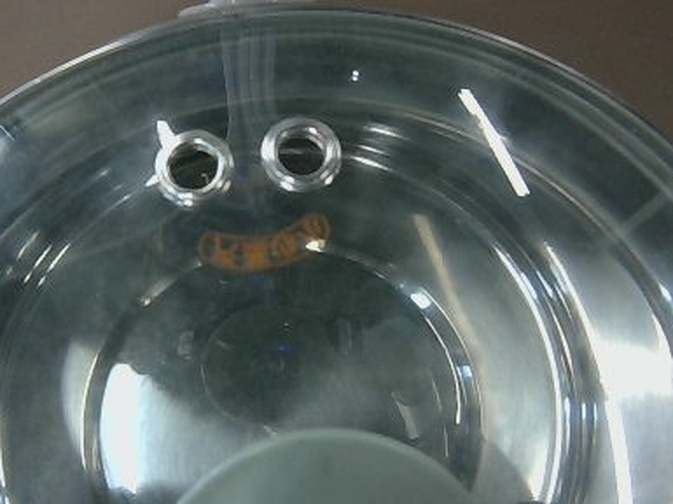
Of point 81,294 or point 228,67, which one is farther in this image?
point 81,294

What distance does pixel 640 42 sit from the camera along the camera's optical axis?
1.047 feet

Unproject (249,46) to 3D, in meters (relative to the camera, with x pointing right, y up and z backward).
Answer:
(-0.021, 0.048, -0.188)

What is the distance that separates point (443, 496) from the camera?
0.156 meters

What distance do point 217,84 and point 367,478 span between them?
100 millimetres

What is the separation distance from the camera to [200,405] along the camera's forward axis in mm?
271

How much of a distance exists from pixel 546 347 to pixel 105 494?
14.6 cm

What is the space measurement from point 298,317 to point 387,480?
12.2cm

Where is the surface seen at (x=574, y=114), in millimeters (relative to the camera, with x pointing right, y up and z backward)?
(53, 31, -187)

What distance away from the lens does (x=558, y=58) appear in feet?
1.036

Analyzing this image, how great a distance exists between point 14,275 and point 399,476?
120 mm

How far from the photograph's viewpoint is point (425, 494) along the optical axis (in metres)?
0.156

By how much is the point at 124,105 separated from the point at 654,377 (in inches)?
5.87

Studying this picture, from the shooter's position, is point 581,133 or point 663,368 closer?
point 581,133

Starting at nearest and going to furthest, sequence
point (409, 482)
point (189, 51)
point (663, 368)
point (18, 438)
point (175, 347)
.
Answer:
point (409, 482) < point (189, 51) < point (663, 368) < point (18, 438) < point (175, 347)

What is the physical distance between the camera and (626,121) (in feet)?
0.609

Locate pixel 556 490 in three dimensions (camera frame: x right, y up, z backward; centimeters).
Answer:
(6.7, -7.4, -25.8)

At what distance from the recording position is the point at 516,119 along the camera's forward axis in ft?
0.634

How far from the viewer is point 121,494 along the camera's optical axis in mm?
259

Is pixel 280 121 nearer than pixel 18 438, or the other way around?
pixel 280 121

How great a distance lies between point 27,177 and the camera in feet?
0.625

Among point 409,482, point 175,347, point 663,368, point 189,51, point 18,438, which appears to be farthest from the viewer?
point 175,347

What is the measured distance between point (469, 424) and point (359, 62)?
14.0 centimetres
